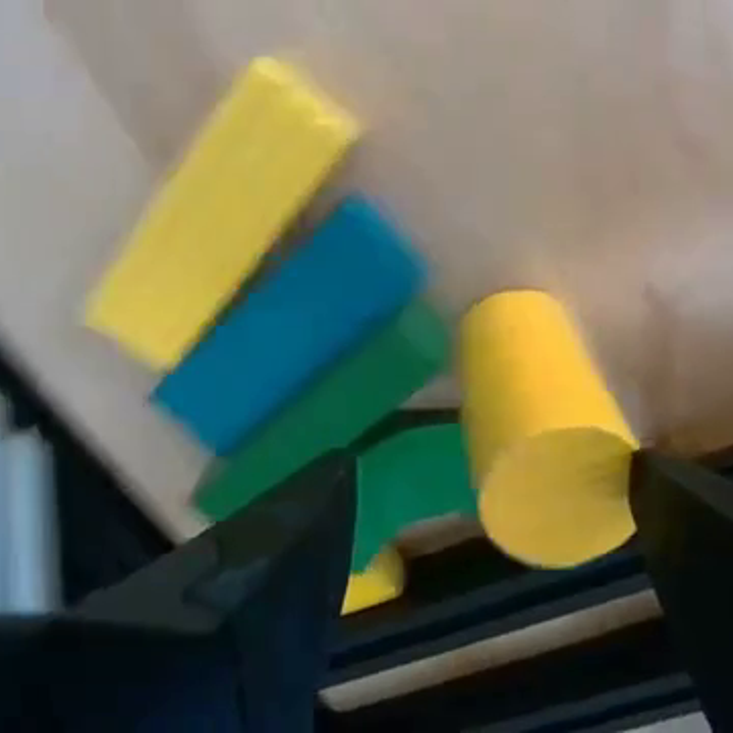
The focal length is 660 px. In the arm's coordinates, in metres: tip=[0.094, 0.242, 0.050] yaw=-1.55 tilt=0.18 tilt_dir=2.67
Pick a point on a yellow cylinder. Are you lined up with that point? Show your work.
Yellow cylinder: pixel (546, 430)
Where the gripper would land: (507, 476)
Error right in the image ≈ 0.005 m
Error up in the image ≈ 0.014 m
Image right, in the arm's axes = (cos(yaw), sin(yaw)) = (cos(-1.55), sin(-1.55)) = (0.021, -1.000)
Image up, in the arm's axes = (-sin(yaw), cos(yaw)) = (1.000, 0.021)
Move = error right * image right + error up * image up = 0.005 * (0.021, -1.000) + 0.014 * (1.000, 0.021) = (0.014, -0.005) m
New position = tip + move = (0.094, 0.242) + (0.014, -0.005) = (0.108, 0.237) m
Distance to move = sqrt(0.014^2 + (-0.005)^2) = 0.015 m
Lined up (within 0.02 m)? 0.015 < 0.02, so yes
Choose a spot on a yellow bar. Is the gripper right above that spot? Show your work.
Yellow bar: pixel (222, 210)
Where the gripper would land: (507, 476)
Error right in the image ≈ -0.055 m
Error up in the image ≈ 0.033 m
Image right, in the arm's axes = (cos(yaw), sin(yaw)) = (cos(-1.55), sin(-1.55)) = (0.021, -1.000)
Image up, in the arm's axes = (-sin(yaw), cos(yaw)) = (1.000, 0.021)
Move = error right * image right + error up * image up = -0.055 * (0.021, -1.000) + 0.033 * (1.000, 0.021) = (0.032, 0.056) m
New position = tip + move = (0.094, 0.242) + (0.032, 0.056) = (0.126, 0.298) m
Distance to move = sqrt(0.032^2 + 0.056^2) = 0.064 m
Lined up (within 0.02 m)? 0.064 >= 0.02, so no
